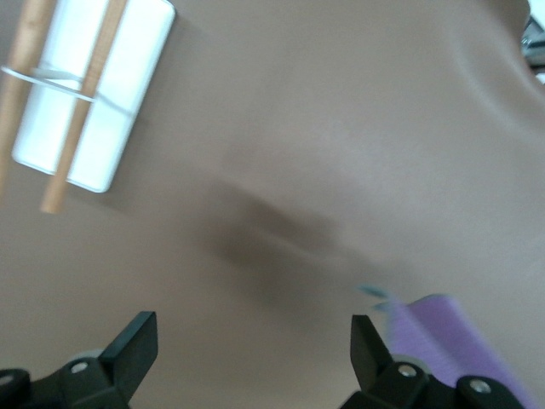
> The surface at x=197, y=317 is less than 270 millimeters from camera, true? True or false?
false
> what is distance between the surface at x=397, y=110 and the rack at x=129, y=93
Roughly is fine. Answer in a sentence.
The 3D distance between the surface at x=397, y=110 and the rack at x=129, y=93 comes to 342 millimeters.
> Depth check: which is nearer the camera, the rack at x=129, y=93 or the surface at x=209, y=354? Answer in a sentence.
The nearer to the camera, of the rack at x=129, y=93 and the surface at x=209, y=354, is the rack at x=129, y=93.
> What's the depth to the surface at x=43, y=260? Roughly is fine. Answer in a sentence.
The surface at x=43, y=260 appears at a camera distance of 435 millimeters.
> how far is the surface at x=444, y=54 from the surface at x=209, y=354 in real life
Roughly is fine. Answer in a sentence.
A string stretched from the surface at x=209, y=354 to the surface at x=444, y=54 would measure 554 millimeters.
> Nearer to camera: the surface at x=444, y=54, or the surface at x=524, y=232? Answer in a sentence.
Checking the surface at x=444, y=54 against the surface at x=524, y=232, the one with less depth is the surface at x=444, y=54.
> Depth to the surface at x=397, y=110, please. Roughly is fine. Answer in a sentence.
Measured from the camera, the surface at x=397, y=110 is 445 millimeters away.
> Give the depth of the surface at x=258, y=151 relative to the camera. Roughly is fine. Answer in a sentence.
The scene depth at the surface at x=258, y=151 is 434 millimeters.
